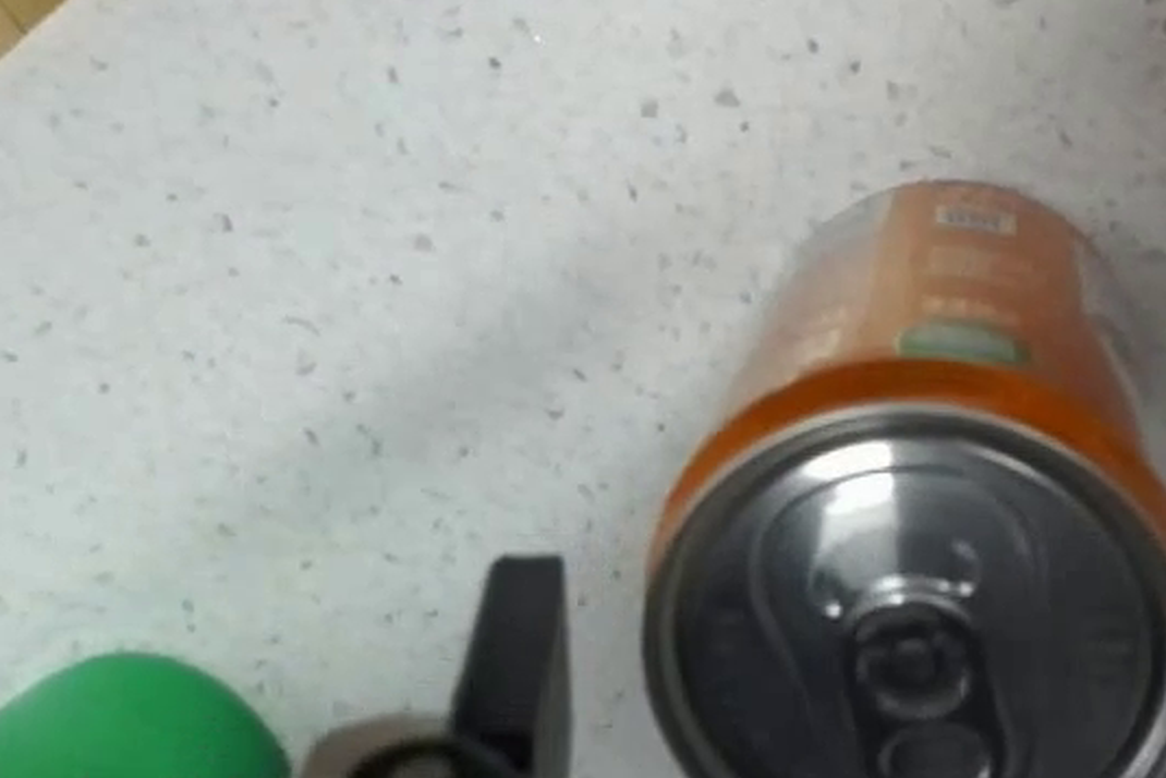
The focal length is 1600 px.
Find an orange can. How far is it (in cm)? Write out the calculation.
Position in the image: (929, 593)
Opposite edges: (647, 607), (1158, 477)
Size in the image = sqrt((1158 - 647)^2 + (607 - 477)^2) = 527 px
Physical size: about 5.1 cm
Depth = focal length * physical size / size in the image = 1600 * 5.1 / 527 = 15.5 cm
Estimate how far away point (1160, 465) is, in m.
0.249
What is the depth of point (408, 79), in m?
0.248
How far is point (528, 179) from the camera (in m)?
0.250
